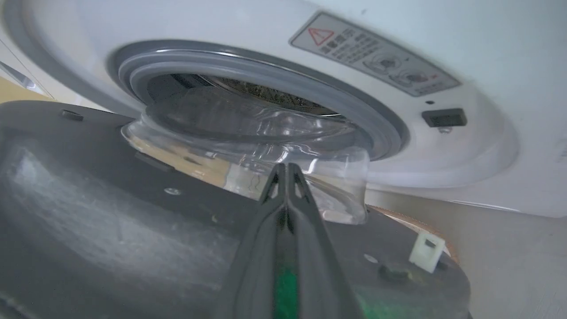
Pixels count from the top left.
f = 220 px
- How much is the distance from the spot at pixel x=519, y=219 to the spot at pixel x=480, y=277?
A) 143 mm
B) 284 mm
C) 72 mm
D) 565 mm
- A
- How much is the distance from the spot at pixel x=507, y=279 to the spot at pixel x=517, y=302?
A) 28 mm
B) 42 mm
C) 61 mm
D) 90 mm
- B
- How much is the distance from the spot at pixel x=479, y=230 to the spot at pixel x=421, y=215?
A) 114 mm
B) 79 mm
C) 163 mm
- A
- What's farther from the viewpoint: the spot at pixel x=480, y=277 or the spot at pixel x=421, y=215?
A) the spot at pixel x=480, y=277
B) the spot at pixel x=421, y=215
- B
